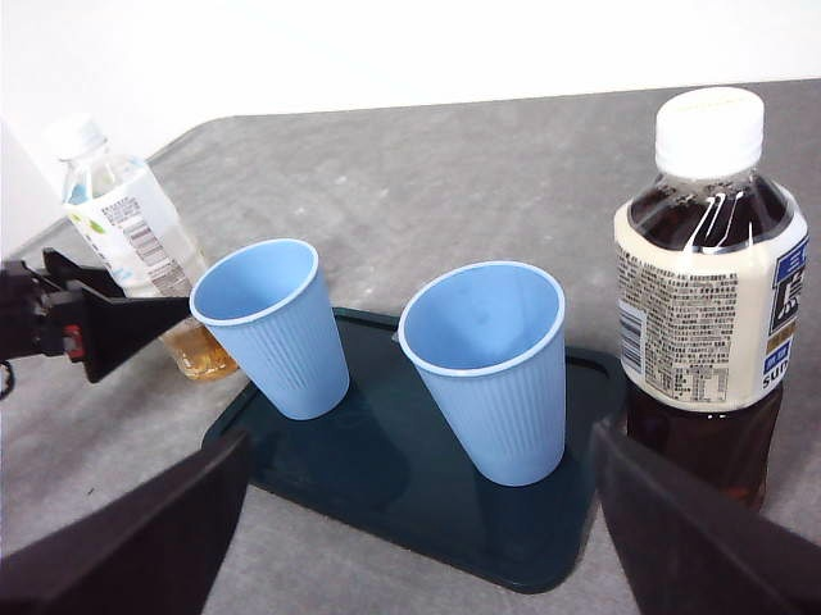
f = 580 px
<question>Suppose both were swapped for identical balls at the same spots. Which ball would appear larger, the dark bottle at pixel (711, 242) or the blue cup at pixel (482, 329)?</question>
<answer>the dark bottle</answer>
<question>To make the blue cup's bounding box enclose the dark bottle at pixel (711, 242) as well, do you extend it on the right or left side?</question>
<answer>right</answer>
<question>If the image were flipped vertically, which would be further left, the blue cup or the dark bottle at pixel (711, 242)?</question>
<answer>the blue cup</answer>
